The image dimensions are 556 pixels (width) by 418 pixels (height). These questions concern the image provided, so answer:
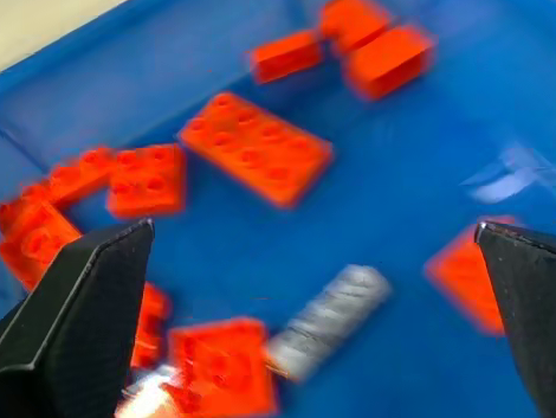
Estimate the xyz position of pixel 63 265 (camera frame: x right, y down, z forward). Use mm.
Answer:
(-33, 9, 70)

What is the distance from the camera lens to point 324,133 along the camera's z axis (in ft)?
0.66

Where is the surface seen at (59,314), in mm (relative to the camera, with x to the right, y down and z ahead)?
(-29, 14, 61)

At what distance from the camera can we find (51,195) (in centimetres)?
20.2

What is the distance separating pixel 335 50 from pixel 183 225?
0.11 meters

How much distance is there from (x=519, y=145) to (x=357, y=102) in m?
0.07

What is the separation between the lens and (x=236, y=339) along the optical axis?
15.9cm

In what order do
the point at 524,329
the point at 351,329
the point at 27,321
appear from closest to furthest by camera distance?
the point at 27,321 → the point at 524,329 → the point at 351,329

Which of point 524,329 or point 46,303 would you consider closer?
point 46,303

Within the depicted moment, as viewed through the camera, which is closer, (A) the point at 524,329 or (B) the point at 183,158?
(A) the point at 524,329

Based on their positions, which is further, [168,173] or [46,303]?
[168,173]

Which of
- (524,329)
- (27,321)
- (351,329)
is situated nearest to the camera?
(27,321)

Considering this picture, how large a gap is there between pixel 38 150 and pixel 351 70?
0.15m

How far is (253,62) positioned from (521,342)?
0.564 ft

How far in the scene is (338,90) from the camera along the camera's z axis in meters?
0.21

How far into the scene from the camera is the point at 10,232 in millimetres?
196

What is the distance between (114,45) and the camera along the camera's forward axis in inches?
7.63

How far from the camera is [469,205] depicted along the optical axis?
17.6 cm

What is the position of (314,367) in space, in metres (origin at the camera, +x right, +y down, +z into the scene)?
(0.012, 0.053, 0.157)

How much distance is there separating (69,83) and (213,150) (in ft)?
0.23

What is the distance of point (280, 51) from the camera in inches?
8.34

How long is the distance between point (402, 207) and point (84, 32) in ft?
0.48

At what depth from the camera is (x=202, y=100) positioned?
8.85 inches
